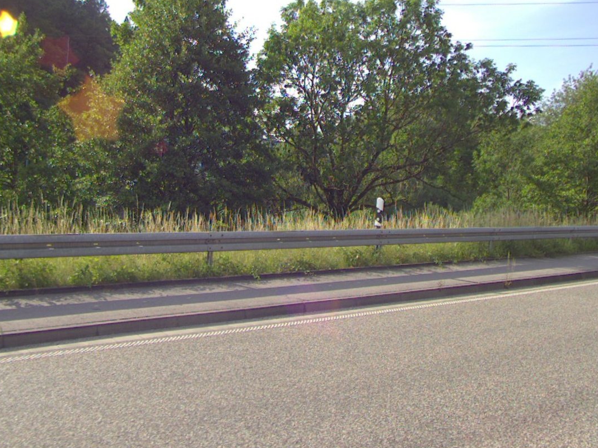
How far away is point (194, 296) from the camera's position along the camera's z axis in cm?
736

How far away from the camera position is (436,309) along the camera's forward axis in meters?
8.18

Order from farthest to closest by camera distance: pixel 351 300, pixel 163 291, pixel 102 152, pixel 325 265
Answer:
pixel 102 152 > pixel 325 265 > pixel 351 300 > pixel 163 291

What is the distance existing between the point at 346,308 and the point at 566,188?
3163cm

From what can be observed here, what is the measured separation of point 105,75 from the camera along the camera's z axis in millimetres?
22807

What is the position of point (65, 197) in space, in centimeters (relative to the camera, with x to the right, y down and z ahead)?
(-814, -86, 1830)

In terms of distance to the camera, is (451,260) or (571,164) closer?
(451,260)

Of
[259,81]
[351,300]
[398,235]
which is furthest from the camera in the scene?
[259,81]

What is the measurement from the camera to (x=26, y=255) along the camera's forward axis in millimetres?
7356

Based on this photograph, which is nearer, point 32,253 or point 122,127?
point 32,253

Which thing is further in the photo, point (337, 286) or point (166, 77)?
point (166, 77)

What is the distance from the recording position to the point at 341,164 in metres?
29.8

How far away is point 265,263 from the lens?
31.7 ft

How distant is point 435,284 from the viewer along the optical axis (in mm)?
9787

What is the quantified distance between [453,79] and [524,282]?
51.4 feet

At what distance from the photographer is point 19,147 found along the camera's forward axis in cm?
1933

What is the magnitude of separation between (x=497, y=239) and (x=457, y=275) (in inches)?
172

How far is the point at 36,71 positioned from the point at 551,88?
4469 centimetres

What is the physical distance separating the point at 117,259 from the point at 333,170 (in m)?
21.1

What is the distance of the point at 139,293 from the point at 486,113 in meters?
19.8

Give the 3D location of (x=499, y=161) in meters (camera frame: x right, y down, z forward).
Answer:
(14.55, -4.47, 43.07)

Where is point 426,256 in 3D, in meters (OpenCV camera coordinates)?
(2.65, 0.66, 12.24)

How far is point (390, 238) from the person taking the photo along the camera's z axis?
11.7 m
